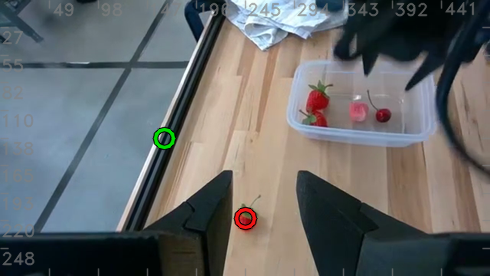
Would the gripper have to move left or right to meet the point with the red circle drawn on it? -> Left
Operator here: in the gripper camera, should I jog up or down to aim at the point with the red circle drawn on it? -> Down
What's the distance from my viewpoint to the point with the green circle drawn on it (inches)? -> 16 inches
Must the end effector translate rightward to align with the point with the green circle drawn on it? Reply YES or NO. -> NO
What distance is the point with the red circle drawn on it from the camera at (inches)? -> 12 inches
